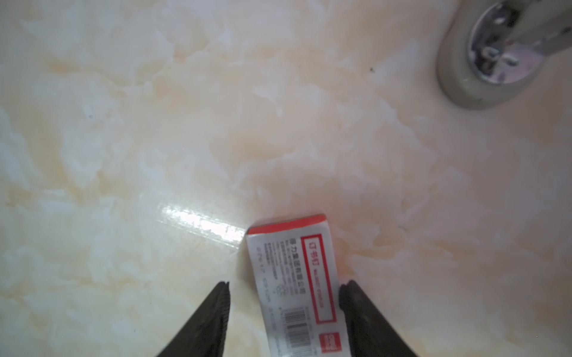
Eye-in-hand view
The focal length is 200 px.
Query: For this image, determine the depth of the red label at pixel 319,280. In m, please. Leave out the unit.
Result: 0.094
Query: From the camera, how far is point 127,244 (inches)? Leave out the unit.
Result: 4.4
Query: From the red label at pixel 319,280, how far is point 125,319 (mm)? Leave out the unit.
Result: 118
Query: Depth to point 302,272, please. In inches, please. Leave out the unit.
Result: 3.7
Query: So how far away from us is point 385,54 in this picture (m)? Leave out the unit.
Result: 0.089
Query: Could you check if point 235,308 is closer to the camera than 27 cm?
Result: yes
